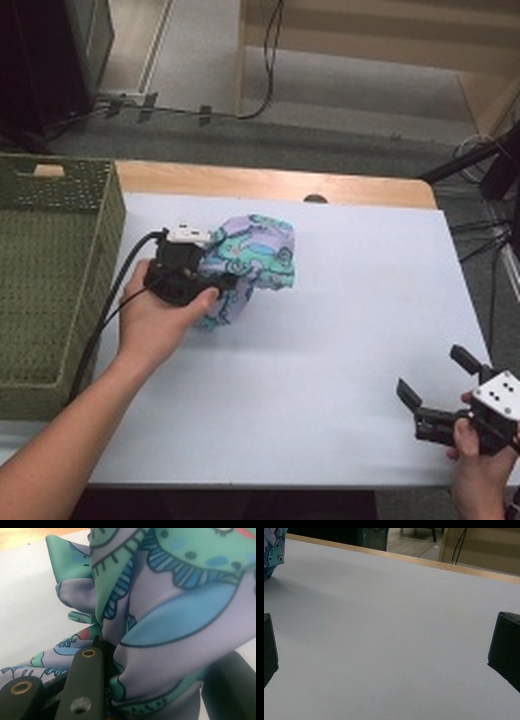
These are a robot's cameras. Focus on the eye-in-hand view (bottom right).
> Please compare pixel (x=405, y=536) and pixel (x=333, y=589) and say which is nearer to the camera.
Pixel (x=333, y=589)
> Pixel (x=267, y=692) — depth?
0.180 m
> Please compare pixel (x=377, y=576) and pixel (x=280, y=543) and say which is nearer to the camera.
Pixel (x=280, y=543)
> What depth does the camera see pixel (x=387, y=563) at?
0.455 m
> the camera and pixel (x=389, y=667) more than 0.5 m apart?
No
